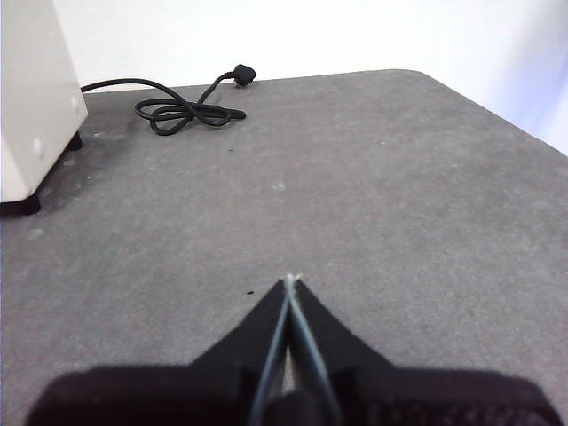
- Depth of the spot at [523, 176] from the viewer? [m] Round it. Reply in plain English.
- The spot at [523, 176] is at a depth of 0.42 metres.
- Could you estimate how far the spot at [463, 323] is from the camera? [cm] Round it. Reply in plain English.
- The spot at [463, 323] is at a depth of 26 centimetres.
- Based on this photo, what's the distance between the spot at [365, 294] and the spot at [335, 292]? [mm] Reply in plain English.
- The Euclidean distance from the spot at [365, 294] to the spot at [335, 292] measures 21 millimetres.
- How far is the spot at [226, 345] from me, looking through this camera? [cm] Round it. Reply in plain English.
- The distance between the lens and the spot at [226, 345] is 9 centimetres.
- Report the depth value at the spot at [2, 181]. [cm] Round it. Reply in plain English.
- Looking through the camera, the spot at [2, 181] is about 33 centimetres away.
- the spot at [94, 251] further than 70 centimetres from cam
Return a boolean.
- false
